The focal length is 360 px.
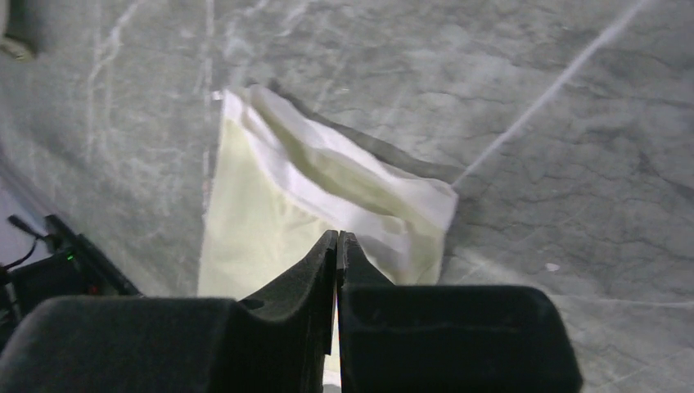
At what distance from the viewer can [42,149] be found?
43.9 centimetres

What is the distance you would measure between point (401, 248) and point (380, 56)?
99mm

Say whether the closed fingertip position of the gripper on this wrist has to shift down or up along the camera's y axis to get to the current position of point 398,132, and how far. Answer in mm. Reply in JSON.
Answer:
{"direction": "up", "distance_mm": 46}

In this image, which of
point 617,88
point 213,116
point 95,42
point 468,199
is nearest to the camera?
point 617,88

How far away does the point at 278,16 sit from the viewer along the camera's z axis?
0.176 m

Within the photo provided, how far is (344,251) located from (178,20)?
19.5 cm

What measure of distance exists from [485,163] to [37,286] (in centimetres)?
50.8

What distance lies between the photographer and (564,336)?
0.033 m

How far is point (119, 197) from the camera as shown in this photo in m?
0.347

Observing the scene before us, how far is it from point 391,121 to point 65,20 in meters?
0.328

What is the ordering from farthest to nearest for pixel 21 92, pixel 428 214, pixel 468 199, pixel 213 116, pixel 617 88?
pixel 21 92 > pixel 213 116 > pixel 428 214 > pixel 468 199 > pixel 617 88

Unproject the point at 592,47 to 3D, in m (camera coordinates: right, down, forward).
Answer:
(0.075, -0.046, 0.111)

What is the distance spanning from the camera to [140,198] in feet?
1.056

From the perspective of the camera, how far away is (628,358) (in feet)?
0.426

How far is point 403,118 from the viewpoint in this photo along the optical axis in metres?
0.154

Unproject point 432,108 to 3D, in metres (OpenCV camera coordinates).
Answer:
(0.032, -0.035, 0.145)

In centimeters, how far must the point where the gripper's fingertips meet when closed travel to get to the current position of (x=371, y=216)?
5.4

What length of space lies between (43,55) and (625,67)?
1.558 feet

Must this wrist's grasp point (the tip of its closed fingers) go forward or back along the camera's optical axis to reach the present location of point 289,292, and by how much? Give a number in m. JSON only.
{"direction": "back", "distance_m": 0.065}

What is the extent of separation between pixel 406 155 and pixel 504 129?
43mm

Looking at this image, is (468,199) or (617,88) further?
(468,199)

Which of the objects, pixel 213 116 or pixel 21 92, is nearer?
pixel 213 116

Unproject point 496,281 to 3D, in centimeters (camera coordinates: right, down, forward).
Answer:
(6.1, 3.7, 15.1)

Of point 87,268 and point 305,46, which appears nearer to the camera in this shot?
point 305,46

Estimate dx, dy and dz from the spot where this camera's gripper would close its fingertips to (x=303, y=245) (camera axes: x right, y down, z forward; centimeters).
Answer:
(-2.7, 1.4, 8.0)

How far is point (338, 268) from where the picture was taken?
0.104 meters

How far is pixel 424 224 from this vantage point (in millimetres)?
180
